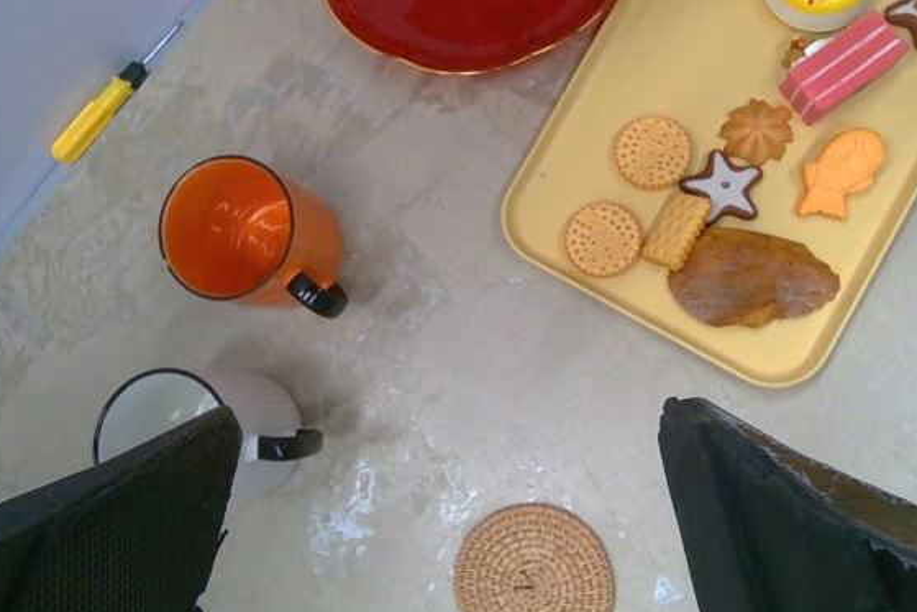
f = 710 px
If y counts upward from the bottom of the image, does min(y of the orange mug @ 248,230, y of the white mug @ 166,396) equal the y of the orange mug @ 248,230? No
Before grasping, the arm should get the yellow tray @ 683,58 into the image centre. Should the camera yaw left or right? Right
